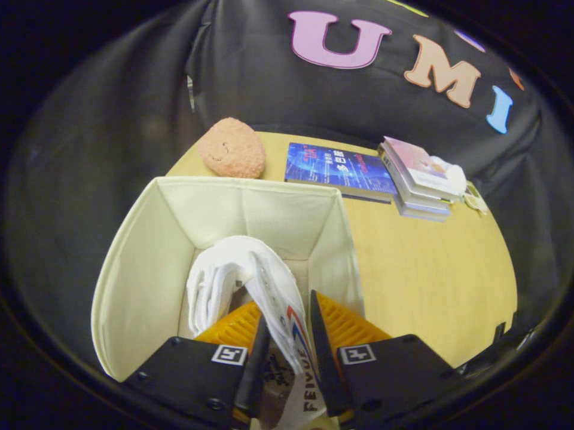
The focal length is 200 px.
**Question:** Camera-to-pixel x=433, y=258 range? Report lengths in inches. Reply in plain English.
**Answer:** The camera is 13.2 inches from pixel x=433, y=258.

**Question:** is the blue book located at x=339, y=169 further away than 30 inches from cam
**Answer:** No

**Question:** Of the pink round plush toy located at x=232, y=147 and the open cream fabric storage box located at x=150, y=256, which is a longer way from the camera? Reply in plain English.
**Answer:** I think the pink round plush toy.

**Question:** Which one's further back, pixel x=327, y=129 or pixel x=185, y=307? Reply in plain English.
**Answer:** It would be pixel x=327, y=129.

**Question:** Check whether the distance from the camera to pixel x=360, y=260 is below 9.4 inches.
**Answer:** No

